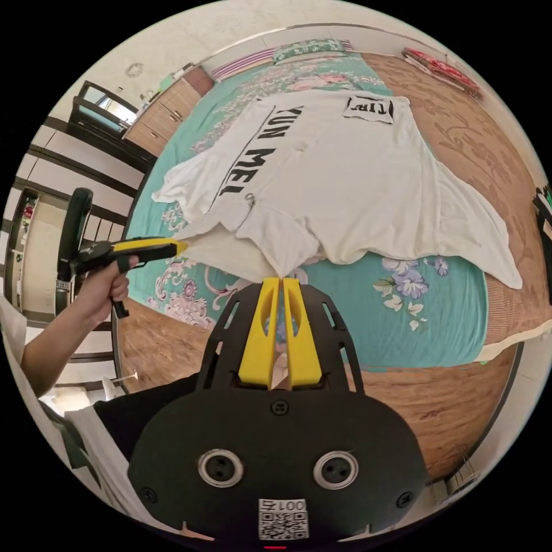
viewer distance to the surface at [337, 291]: 0.221 metres
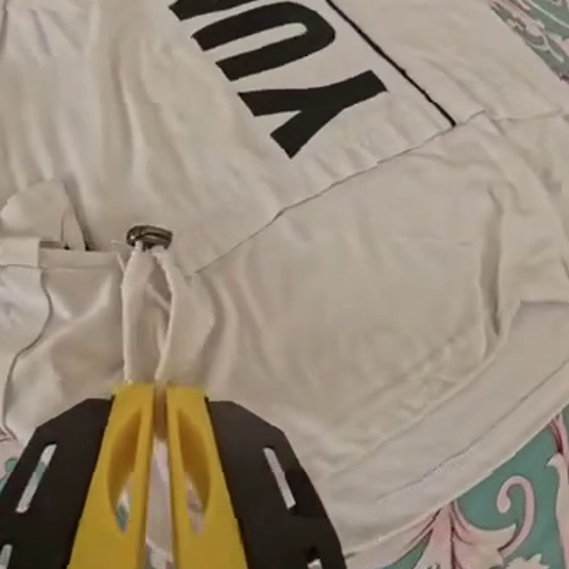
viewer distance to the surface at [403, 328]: 0.211 metres
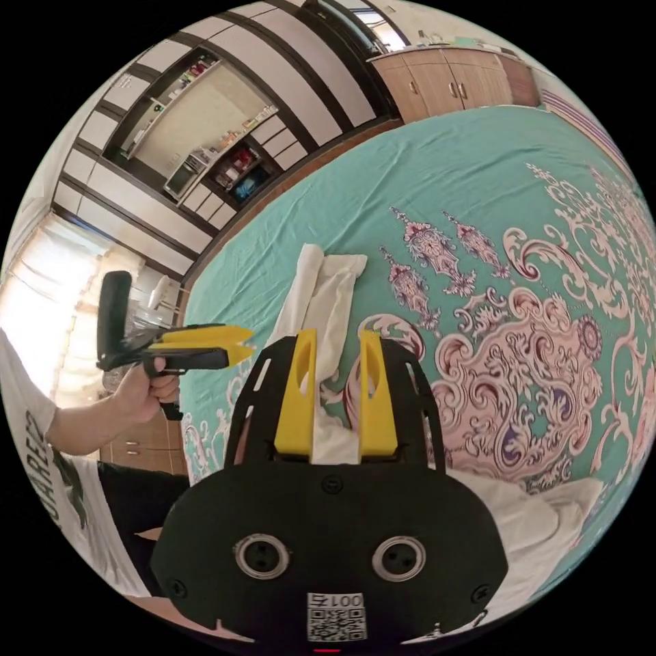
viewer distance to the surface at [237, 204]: 2.004 metres
